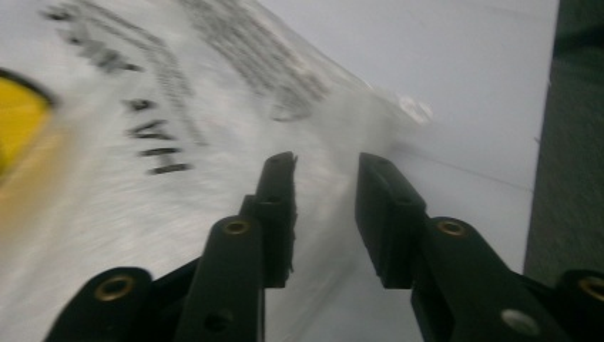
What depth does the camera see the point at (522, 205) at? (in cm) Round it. around 13 cm
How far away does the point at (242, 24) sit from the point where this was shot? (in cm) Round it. around 20 cm
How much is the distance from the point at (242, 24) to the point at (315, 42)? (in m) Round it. around 0.05 m
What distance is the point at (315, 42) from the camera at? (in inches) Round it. around 7 in
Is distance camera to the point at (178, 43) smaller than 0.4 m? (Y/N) Y
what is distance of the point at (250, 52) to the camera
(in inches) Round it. around 7 in
